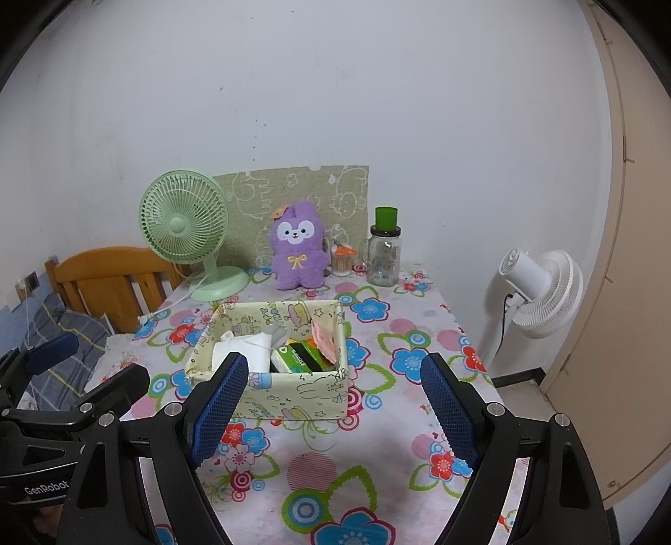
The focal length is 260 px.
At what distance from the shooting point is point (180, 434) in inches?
2.51

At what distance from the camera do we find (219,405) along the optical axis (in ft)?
0.267

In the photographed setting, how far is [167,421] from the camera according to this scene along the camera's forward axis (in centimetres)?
6.4

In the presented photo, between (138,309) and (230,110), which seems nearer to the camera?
(230,110)

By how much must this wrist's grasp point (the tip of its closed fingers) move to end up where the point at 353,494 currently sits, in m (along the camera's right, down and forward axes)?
(0.021, 0.193, 0.088)

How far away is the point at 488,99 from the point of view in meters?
0.500

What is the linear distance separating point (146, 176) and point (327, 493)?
2.933 ft

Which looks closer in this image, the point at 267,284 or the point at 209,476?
the point at 209,476

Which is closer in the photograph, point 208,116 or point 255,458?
point 255,458

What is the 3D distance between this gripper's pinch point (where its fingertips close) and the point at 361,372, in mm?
279

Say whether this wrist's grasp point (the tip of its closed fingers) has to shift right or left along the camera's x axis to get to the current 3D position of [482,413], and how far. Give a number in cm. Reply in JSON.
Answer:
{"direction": "right", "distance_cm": 4.9}

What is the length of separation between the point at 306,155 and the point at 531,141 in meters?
0.724

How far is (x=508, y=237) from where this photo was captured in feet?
2.310

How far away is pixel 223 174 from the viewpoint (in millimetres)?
617

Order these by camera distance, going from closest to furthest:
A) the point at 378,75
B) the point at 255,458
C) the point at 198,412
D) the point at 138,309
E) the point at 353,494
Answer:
the point at 198,412 → the point at 353,494 → the point at 255,458 → the point at 378,75 → the point at 138,309

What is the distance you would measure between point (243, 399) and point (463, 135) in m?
0.789

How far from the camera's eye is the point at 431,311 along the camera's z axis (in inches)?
20.68

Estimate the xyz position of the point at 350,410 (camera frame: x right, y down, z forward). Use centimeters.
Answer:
(2.3, 16.9, 32.5)

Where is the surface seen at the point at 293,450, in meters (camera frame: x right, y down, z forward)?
(-0.049, 0.202, 0.271)

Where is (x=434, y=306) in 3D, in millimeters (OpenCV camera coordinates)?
(224, 43, 542)

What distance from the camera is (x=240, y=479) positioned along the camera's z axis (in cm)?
22.9

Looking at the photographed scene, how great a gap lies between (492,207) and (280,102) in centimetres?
68.2

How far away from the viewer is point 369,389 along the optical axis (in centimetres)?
35.6

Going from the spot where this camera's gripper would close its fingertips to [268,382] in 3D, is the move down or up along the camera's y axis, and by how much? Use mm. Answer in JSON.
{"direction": "down", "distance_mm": 67}

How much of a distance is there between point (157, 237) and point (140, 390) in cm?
48.9

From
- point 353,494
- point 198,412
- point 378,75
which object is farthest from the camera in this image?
point 378,75

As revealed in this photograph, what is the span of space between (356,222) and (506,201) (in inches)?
19.40
